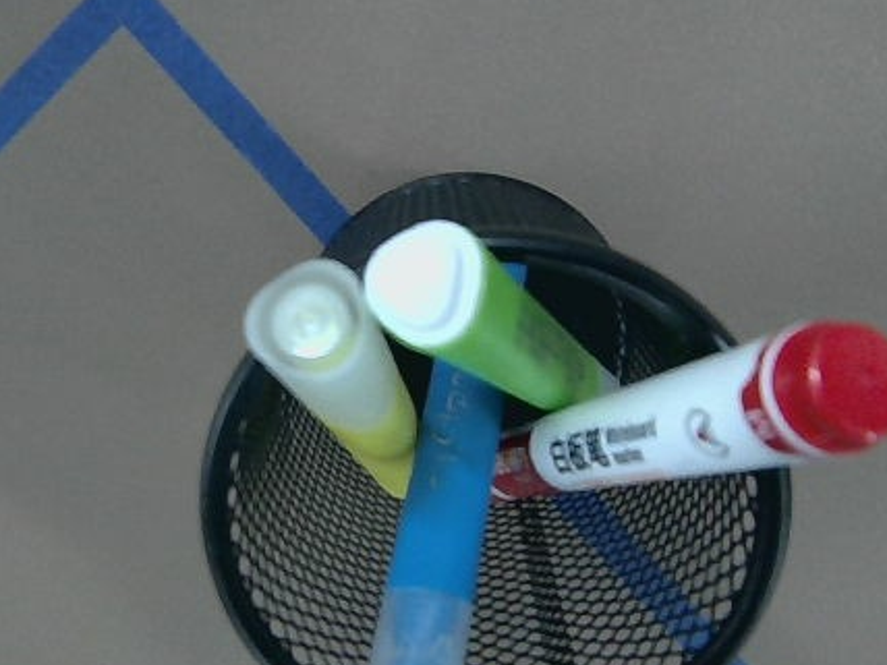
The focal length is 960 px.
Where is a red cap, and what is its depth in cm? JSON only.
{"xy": [840, 371], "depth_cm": 10.2}
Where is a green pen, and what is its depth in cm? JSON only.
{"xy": [442, 295], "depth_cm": 11.7}
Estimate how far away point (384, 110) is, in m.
0.224
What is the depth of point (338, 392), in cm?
12.6
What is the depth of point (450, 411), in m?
0.155
